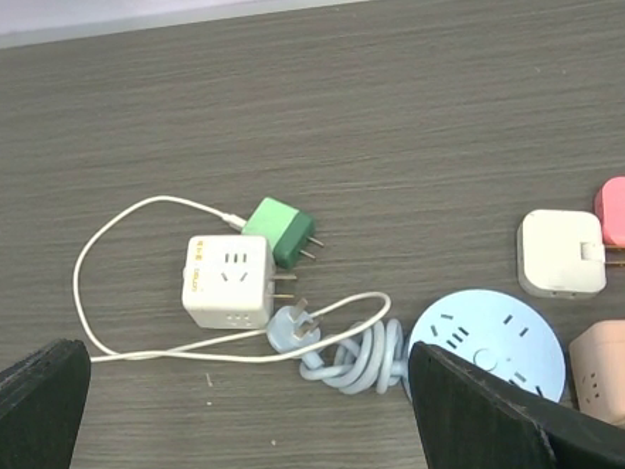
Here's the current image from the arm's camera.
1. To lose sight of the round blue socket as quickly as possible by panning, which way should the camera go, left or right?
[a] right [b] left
b
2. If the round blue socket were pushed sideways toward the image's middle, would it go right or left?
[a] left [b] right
a
